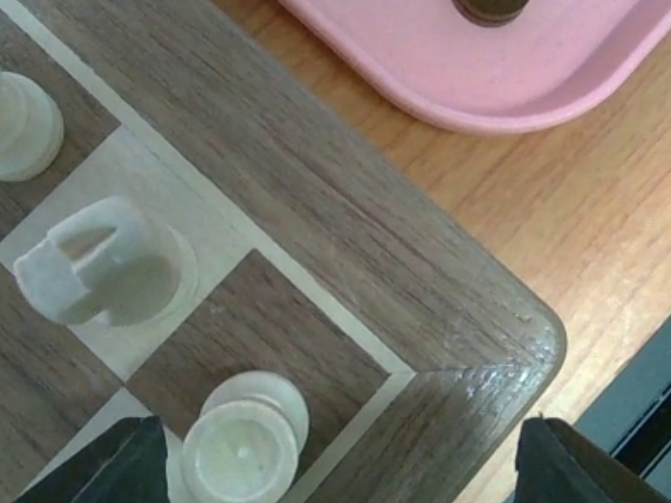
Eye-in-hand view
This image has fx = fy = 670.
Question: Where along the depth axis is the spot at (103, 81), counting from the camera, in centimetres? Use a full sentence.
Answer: The spot at (103, 81) is at a depth of 11.2 centimetres.

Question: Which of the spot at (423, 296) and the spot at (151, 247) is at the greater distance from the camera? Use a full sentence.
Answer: Between the spot at (423, 296) and the spot at (151, 247), the greater distance from the camera belongs to the spot at (423, 296).

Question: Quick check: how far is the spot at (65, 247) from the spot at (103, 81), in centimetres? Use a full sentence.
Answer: The 3D distance between the spot at (65, 247) and the spot at (103, 81) comes to 5.0 centimetres.

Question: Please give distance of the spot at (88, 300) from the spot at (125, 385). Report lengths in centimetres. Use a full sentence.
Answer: The direct distance between the spot at (88, 300) and the spot at (125, 385) works out to 3.6 centimetres.

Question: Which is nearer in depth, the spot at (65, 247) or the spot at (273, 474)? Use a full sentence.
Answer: Of the spot at (65, 247) and the spot at (273, 474), the lower depth value goes to the spot at (65, 247).

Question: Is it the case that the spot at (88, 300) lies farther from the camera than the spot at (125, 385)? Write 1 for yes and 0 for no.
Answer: 0

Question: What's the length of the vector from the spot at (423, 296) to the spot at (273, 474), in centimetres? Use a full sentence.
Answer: The direct distance between the spot at (423, 296) and the spot at (273, 474) works out to 3.7 centimetres.

